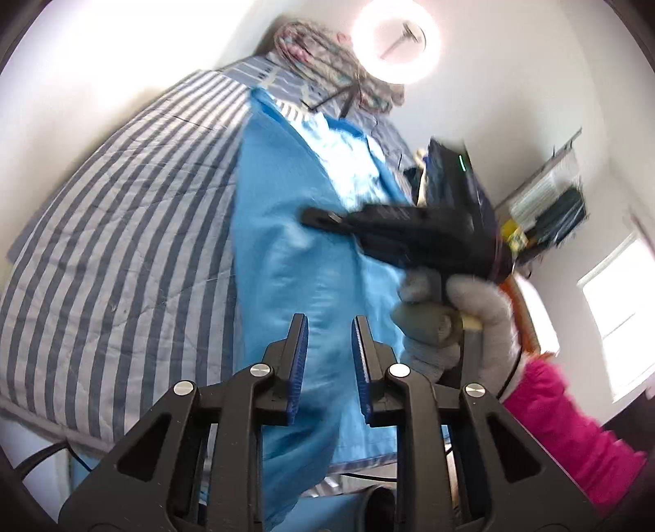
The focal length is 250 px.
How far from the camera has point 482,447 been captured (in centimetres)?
4.2

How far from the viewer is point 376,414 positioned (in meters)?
0.07

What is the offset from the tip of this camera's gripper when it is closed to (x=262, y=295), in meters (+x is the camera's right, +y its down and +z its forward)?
(-0.039, -0.014, 0.020)

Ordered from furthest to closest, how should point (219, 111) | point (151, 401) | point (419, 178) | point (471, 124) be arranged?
1. point (471, 124)
2. point (419, 178)
3. point (219, 111)
4. point (151, 401)

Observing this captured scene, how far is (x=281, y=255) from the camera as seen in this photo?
6.26 inches

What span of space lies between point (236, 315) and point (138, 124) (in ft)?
1.05

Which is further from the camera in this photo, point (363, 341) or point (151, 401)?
point (151, 401)

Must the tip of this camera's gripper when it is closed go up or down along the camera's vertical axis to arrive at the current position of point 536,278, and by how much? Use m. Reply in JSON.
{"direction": "down", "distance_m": 0.195}

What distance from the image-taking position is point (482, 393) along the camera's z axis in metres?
0.06

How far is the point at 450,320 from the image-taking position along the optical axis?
13.5 centimetres

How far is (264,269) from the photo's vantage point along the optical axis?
0.16m

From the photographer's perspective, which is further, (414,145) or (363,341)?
(414,145)

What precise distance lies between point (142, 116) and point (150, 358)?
0.36m

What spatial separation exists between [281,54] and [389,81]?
29.20 inches

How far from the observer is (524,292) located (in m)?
1.62

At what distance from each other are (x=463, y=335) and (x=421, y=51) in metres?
0.80

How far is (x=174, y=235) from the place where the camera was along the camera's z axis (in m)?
0.22

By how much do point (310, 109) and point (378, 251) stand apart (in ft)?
2.45

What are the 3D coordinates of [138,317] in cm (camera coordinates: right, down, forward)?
(-15.3, 4.6, 16.0)

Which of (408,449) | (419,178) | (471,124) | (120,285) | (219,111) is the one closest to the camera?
(408,449)

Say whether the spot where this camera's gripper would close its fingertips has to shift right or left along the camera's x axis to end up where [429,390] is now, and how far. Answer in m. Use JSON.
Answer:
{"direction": "right", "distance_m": 0.032}

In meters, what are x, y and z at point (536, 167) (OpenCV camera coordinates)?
(2.161, -0.967, 1.830)

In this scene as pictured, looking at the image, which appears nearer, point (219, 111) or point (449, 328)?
point (449, 328)

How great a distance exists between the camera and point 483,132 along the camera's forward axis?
1.66 meters

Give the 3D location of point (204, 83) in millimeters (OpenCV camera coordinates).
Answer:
(-278, -403, 422)

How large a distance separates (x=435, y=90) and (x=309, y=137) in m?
1.59

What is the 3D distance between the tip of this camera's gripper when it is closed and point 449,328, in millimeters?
72
